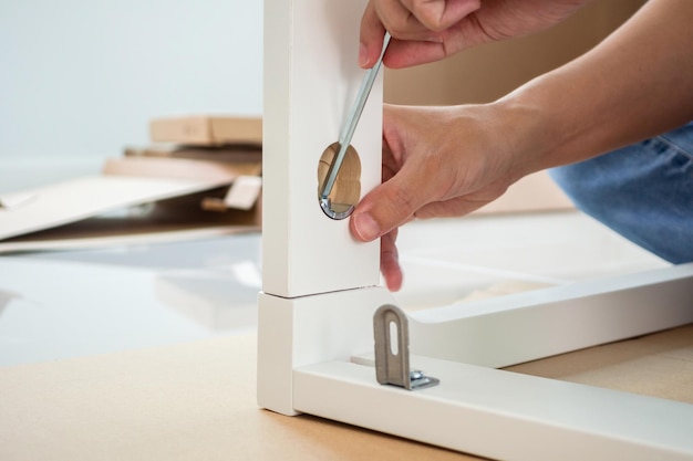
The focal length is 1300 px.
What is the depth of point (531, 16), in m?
0.785
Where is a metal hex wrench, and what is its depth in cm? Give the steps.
Pixel: (347, 136)
Edge pixels: (327, 213), (386, 32)
Apparent size = sqrt((386 - 327)^2 + (213 - 32)^2) = 190 px
Actual size: about 11.7 cm
Distance = focal length * actual size / apparent size = 1300 * 11.7 / 190 = 80.1 cm
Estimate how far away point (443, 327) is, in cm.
85.8
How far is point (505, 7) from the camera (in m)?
0.786
